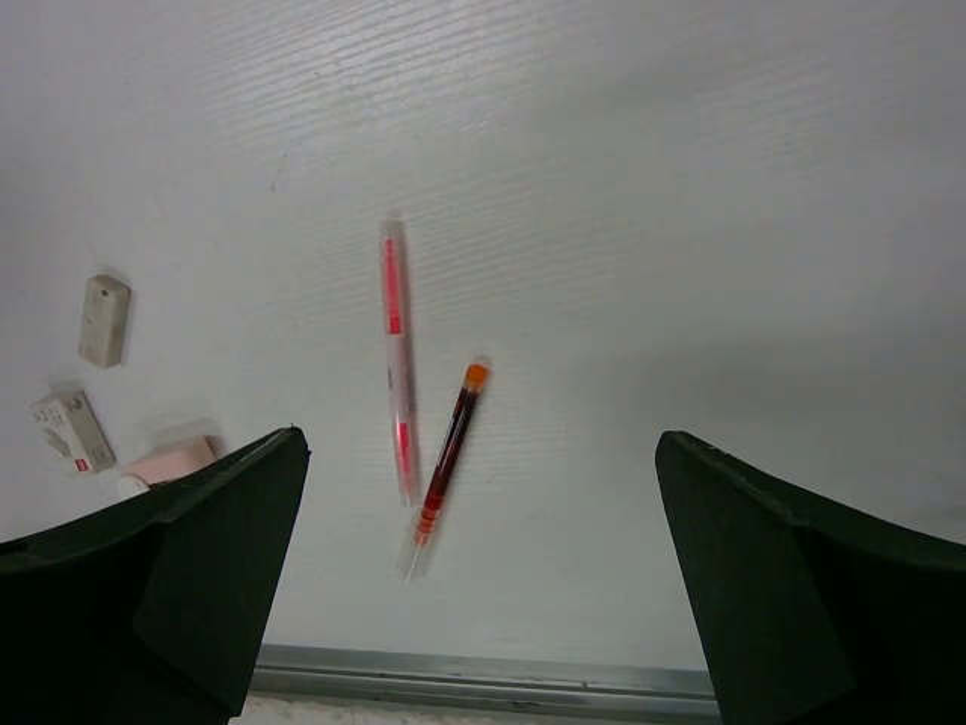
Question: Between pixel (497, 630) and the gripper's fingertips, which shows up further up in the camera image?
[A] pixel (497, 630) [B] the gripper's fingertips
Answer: [B] the gripper's fingertips

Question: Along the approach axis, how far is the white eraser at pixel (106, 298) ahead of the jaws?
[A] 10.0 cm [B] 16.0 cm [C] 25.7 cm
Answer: [B] 16.0 cm

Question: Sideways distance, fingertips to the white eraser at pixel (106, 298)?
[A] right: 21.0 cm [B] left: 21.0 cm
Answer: [B] left: 21.0 cm

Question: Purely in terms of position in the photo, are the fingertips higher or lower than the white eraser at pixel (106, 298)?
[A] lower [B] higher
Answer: [A] lower

